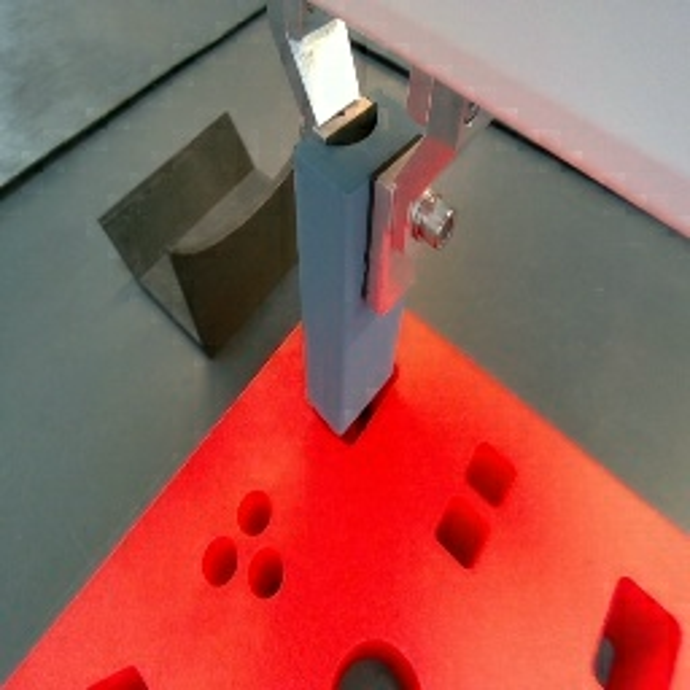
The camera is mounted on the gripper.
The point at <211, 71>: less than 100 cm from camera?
Yes.
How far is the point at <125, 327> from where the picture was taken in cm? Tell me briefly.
It's 29.1 cm away.
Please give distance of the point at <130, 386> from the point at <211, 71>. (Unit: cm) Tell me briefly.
It's about 28.1 cm.
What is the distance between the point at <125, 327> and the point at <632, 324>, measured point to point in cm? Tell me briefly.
About 34.8 cm apart.
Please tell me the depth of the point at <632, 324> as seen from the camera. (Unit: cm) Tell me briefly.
I'd estimate 28.5 cm.
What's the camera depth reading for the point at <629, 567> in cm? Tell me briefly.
Estimated at 17.1 cm.
